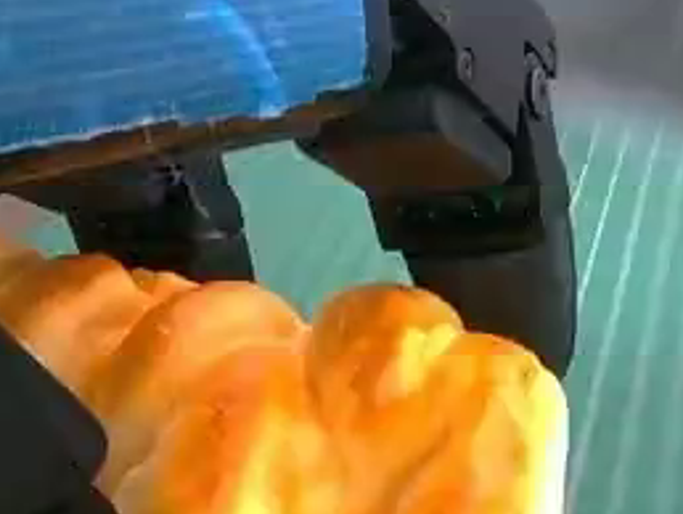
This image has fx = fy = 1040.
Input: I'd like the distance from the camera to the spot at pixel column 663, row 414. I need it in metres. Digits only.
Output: 0.252
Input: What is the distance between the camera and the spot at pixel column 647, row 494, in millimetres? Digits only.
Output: 231
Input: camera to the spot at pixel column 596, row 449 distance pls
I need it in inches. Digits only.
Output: 9.6
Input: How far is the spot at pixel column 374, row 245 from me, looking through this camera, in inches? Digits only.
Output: 12.6
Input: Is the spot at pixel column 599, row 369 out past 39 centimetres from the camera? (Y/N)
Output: N
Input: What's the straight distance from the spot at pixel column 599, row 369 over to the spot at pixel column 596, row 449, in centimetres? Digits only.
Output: 2.9
